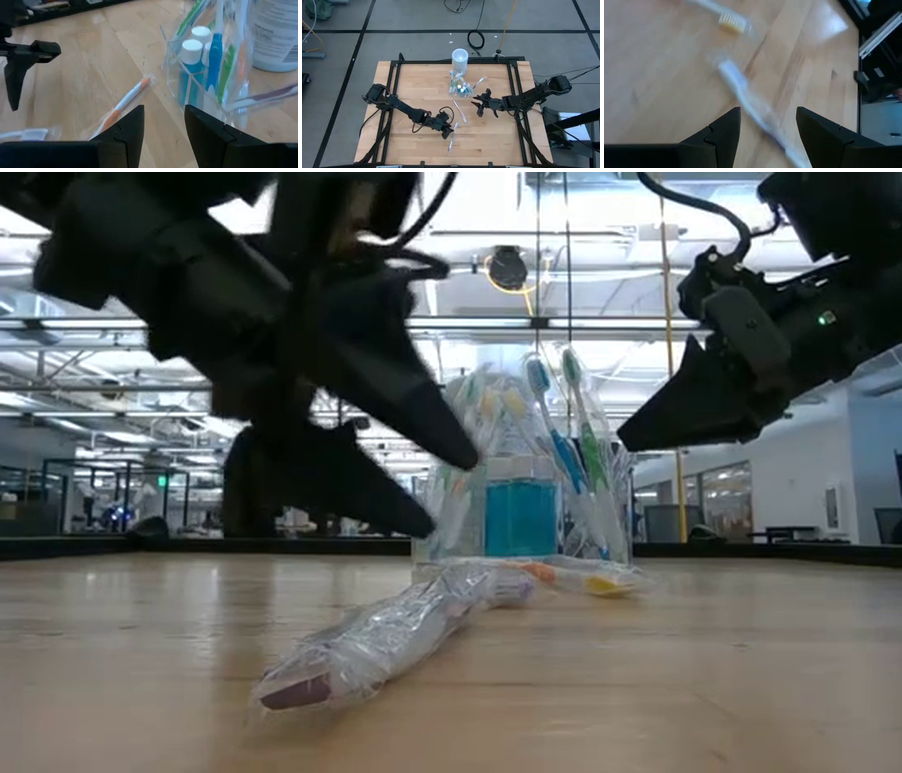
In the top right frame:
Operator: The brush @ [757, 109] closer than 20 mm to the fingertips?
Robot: No
